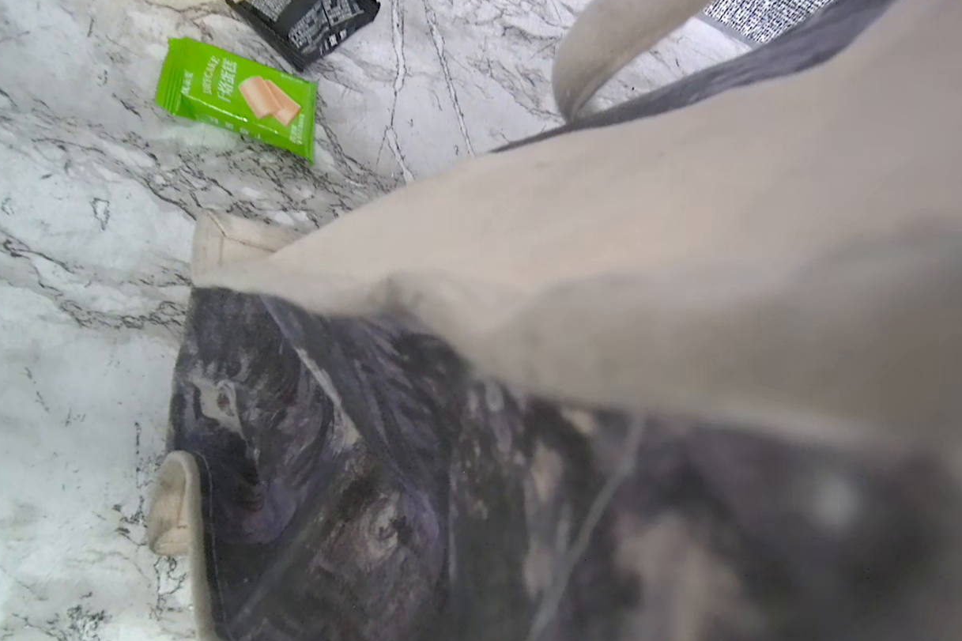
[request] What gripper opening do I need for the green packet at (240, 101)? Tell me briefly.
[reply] The breadth of the green packet at (240, 101) is about 4.2 cm.
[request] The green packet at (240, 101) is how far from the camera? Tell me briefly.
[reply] Measured from the camera, the green packet at (240, 101) is 29.0 cm away.
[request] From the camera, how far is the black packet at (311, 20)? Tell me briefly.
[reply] From where the picture was taken, the black packet at (311, 20) is about 31.3 cm away.
